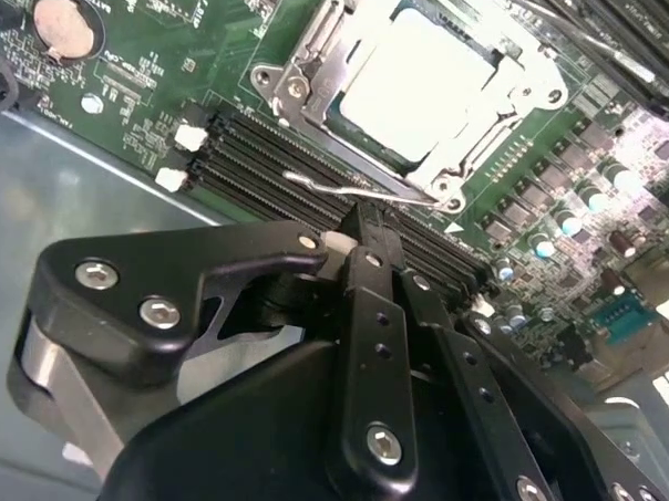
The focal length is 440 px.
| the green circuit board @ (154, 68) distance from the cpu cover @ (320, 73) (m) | 0.063 |
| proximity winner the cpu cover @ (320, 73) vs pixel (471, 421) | pixel (471, 421) |
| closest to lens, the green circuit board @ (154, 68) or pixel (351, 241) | pixel (351, 241) |
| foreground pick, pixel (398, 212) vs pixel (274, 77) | pixel (274, 77) |
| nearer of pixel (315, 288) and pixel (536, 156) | pixel (315, 288) |
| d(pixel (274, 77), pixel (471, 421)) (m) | 0.136 |
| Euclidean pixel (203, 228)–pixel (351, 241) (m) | 0.051 |
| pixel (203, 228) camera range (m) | 0.095 |
